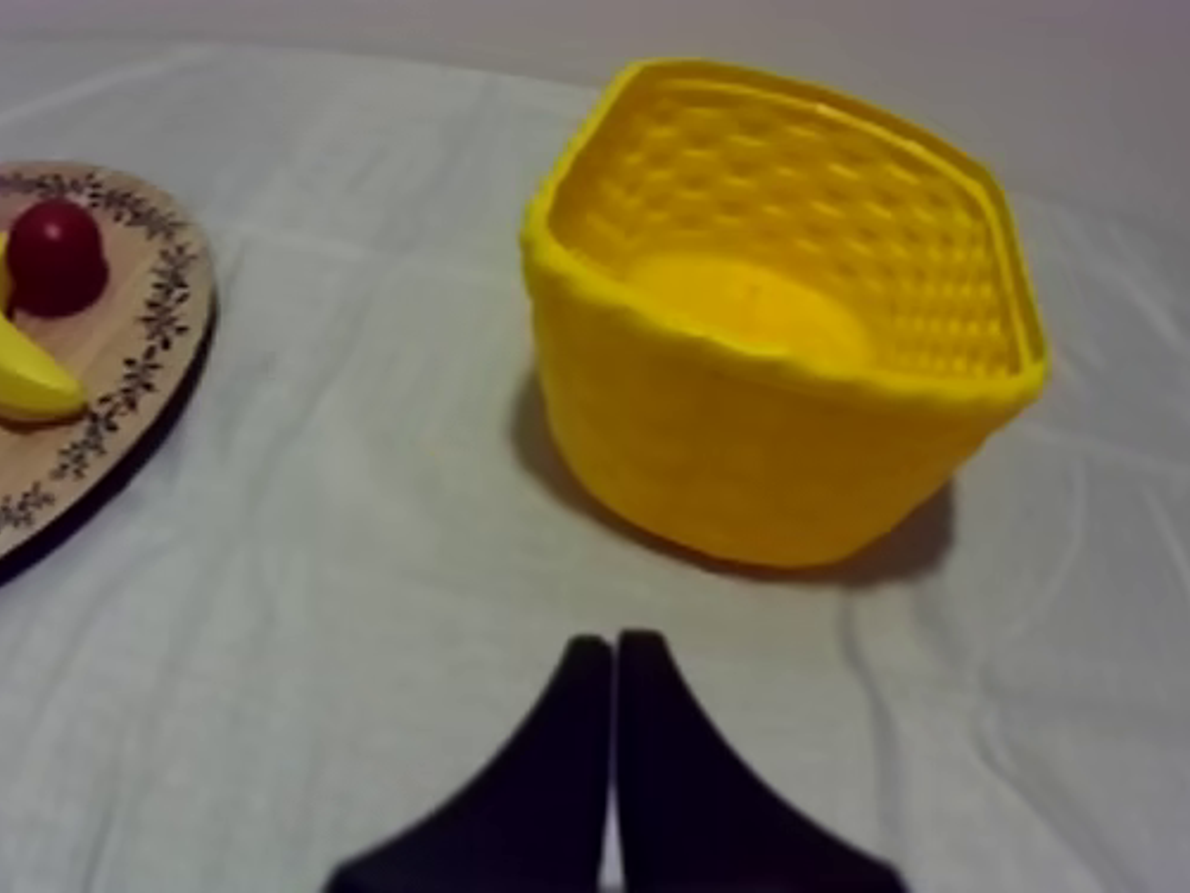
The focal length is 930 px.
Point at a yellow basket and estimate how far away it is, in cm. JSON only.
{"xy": [837, 402], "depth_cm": 26.1}
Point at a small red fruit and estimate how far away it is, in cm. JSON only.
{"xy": [55, 243], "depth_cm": 33.1}
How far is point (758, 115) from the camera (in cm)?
41.5
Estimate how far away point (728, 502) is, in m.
0.305
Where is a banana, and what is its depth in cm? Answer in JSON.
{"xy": [13, 376], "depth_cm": 28.7}
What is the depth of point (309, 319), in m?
0.383
